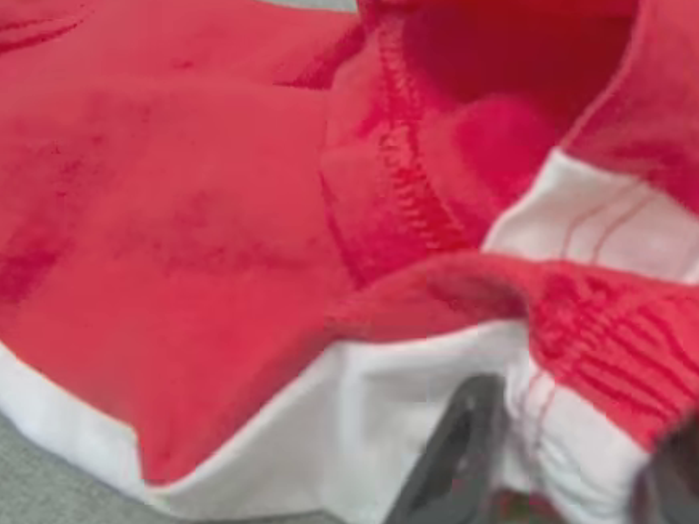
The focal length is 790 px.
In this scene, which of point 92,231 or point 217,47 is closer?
point 92,231

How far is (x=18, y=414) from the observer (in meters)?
0.159

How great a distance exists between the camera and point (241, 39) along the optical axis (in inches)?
8.34

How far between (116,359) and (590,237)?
0.090 metres

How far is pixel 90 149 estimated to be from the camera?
17.9cm

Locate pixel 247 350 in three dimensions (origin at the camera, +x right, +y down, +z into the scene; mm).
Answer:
(-16, 15, 139)

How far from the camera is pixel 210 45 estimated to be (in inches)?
8.38

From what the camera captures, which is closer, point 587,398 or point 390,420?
point 587,398

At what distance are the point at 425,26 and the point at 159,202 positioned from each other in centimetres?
6.1

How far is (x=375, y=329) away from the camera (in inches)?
4.20

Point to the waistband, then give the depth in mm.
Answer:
[576, 430], 85 mm

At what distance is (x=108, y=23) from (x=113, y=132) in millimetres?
63

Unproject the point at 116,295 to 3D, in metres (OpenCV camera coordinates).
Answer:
(-0.041, 0.007, 0.162)

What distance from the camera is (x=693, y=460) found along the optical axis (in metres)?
0.077

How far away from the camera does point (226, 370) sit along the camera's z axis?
13.8 cm

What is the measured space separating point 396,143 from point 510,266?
4.3cm

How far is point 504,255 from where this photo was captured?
10.0 cm
